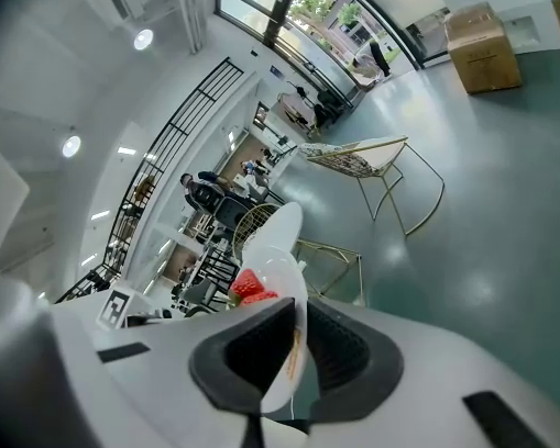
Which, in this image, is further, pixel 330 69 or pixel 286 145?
pixel 286 145

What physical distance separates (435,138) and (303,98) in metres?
3.605

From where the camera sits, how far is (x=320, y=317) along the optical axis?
0.089 m

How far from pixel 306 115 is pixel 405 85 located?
256.3 centimetres

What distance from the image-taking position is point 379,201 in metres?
1.185

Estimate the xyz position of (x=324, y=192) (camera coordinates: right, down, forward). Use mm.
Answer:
(565, -409, 2082)

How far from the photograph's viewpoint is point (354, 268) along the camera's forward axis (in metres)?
1.059

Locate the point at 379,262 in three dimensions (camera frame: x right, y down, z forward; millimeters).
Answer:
(615, 251, 922)

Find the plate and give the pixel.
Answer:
(275, 267)

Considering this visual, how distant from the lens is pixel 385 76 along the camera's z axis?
229.9 centimetres

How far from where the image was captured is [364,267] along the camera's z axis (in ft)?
3.271

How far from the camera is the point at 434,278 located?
0.593 m

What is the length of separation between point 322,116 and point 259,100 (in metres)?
2.654

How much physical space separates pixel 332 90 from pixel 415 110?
2.128 meters

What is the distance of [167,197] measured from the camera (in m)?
4.486

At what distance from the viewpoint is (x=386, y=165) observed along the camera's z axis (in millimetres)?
646

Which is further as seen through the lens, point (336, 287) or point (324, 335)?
point (336, 287)

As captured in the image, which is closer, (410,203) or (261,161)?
(410,203)
